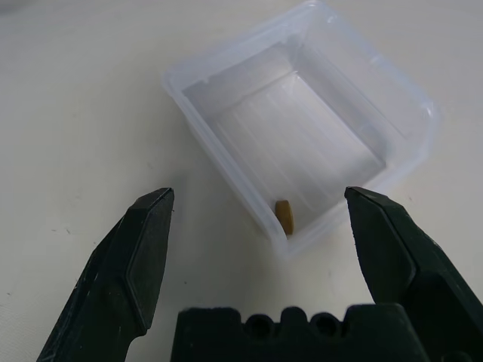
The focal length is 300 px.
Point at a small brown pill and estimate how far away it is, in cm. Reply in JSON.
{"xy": [284, 215], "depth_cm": 16.8}
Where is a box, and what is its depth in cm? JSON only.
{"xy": [302, 128], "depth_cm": 19.5}
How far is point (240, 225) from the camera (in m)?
0.17
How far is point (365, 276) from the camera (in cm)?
10.5
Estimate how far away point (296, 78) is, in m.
0.21
